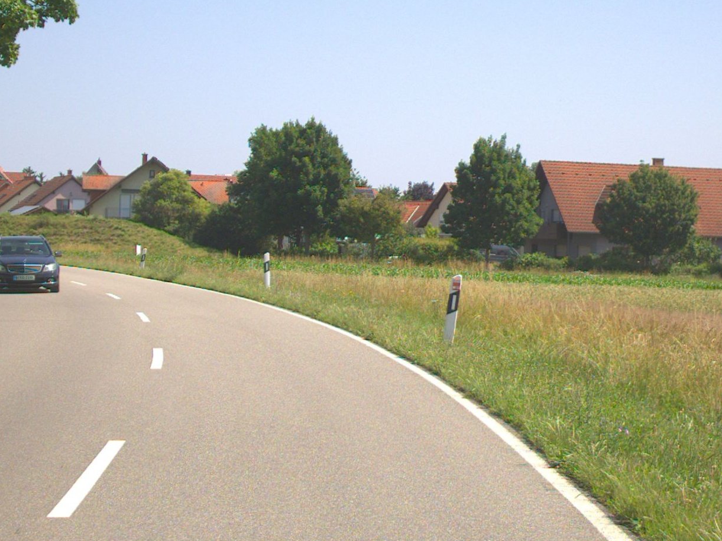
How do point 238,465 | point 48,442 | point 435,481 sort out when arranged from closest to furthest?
point 435,481 → point 238,465 → point 48,442

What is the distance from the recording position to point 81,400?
60.6 ft

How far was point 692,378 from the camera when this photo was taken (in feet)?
60.1

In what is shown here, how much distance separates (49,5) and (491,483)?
28340 mm

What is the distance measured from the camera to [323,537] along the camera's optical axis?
10.1 m

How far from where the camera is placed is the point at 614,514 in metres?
11.1

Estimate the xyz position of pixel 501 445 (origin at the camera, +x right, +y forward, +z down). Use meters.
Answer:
(1.02, 14.66, 1.26)

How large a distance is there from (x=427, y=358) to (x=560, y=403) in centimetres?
784

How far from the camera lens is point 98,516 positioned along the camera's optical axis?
10.9m

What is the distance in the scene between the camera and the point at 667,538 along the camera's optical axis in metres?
9.90

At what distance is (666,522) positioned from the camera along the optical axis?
10.1 m

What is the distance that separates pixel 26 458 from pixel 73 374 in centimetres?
808

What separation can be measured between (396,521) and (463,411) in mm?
6531

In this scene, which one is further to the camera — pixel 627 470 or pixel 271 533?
pixel 627 470

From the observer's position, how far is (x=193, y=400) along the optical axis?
18.4 metres

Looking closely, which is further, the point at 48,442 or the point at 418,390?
the point at 418,390

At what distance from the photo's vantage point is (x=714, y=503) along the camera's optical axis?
942 centimetres

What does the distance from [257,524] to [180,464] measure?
2.89 meters

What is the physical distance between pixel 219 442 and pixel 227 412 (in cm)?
227

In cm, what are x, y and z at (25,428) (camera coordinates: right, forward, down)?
(-262, 1588, 123)

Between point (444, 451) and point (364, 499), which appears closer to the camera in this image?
point (364, 499)

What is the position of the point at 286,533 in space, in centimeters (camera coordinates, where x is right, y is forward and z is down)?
(-38, 1039, 134)

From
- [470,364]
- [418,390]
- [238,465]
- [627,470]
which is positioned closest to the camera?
[627,470]
